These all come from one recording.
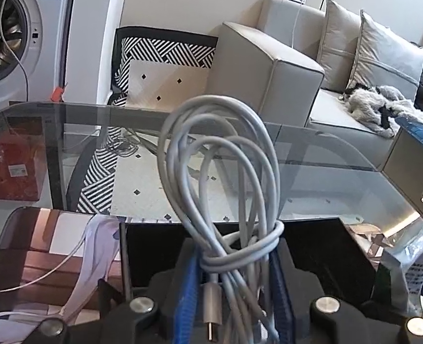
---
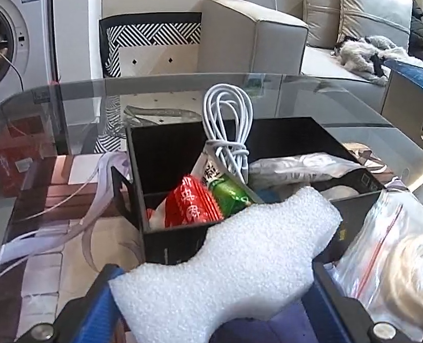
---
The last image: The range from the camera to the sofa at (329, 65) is 1.153m.
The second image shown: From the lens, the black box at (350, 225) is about 0.217m away.
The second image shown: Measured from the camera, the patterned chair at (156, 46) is 1.559m away.
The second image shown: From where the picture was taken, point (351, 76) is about 1.083m away.
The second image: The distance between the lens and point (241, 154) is 0.253m.
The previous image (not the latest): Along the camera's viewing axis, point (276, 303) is 0.090m out.
